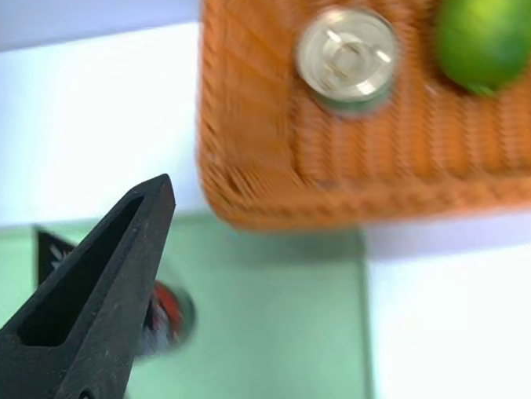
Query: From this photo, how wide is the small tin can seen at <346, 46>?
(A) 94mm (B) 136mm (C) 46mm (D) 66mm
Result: (D)
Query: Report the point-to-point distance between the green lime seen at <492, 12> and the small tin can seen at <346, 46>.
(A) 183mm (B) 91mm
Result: (B)
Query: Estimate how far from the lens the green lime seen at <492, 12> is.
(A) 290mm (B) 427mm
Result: (A)
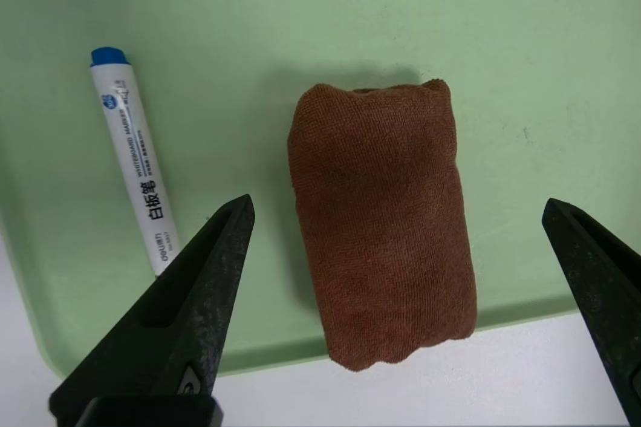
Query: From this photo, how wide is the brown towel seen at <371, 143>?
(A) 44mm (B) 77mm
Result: (B)
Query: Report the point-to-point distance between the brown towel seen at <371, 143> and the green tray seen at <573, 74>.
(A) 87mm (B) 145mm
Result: (B)
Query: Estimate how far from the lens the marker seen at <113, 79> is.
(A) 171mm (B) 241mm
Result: (A)
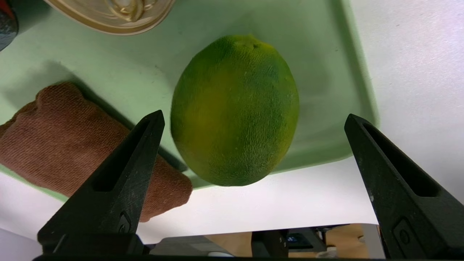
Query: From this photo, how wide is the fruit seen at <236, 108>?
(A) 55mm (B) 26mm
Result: (A)
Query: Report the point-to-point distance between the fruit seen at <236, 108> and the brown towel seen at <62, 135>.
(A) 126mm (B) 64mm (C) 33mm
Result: (A)
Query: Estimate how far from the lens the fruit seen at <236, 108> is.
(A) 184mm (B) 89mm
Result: (B)
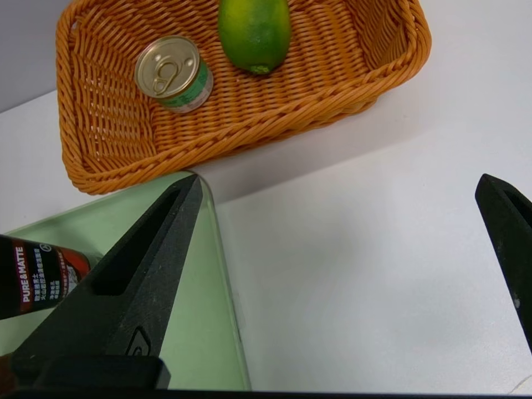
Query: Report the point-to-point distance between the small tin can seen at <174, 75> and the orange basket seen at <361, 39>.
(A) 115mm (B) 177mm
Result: (B)
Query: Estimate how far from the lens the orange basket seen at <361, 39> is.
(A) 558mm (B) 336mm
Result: (B)
